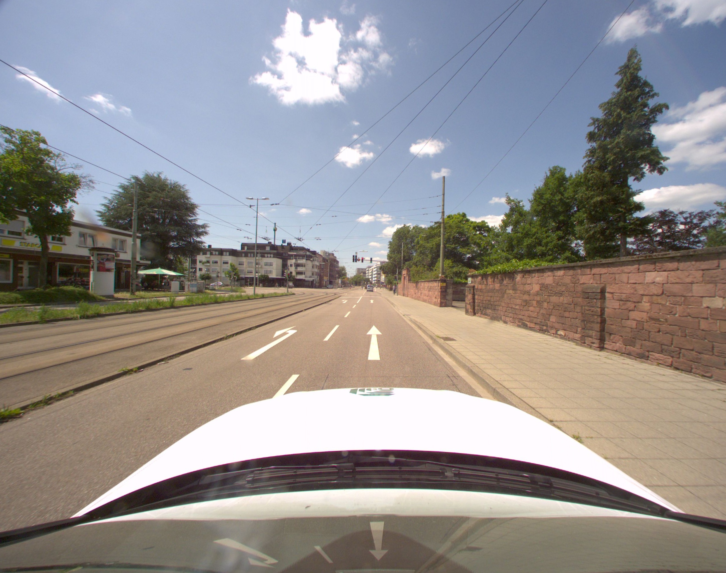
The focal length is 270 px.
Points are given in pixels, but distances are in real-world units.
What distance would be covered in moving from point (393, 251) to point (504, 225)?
2168 centimetres

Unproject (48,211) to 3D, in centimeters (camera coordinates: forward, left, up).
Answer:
(1662, 1957, 442)

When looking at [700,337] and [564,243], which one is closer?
[700,337]

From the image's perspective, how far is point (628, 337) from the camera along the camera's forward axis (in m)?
5.29

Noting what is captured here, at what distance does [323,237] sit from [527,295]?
18.0 metres

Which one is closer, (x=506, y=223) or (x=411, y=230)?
(x=506, y=223)

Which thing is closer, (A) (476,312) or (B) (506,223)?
(A) (476,312)

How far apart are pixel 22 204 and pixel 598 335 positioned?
27980 millimetres

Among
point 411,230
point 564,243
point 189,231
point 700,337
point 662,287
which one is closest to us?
point 700,337

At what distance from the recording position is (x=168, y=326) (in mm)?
9548

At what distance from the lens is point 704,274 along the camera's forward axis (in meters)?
4.09

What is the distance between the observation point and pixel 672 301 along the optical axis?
454 cm

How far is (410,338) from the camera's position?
7.82 meters

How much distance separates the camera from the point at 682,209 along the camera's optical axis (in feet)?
129

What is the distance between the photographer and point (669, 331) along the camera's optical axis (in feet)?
15.0

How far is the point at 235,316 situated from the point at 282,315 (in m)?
2.13

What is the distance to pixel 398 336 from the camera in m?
8.07

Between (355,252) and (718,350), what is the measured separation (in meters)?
40.1

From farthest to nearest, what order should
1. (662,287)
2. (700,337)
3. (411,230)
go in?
(411,230) > (662,287) > (700,337)

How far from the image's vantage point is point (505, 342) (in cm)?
672

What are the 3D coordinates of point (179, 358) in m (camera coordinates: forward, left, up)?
(5.82, 4.03, -1.56)

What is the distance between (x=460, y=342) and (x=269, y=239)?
21.9m

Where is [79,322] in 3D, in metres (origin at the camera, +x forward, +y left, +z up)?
(9.87, 10.49, -1.35)
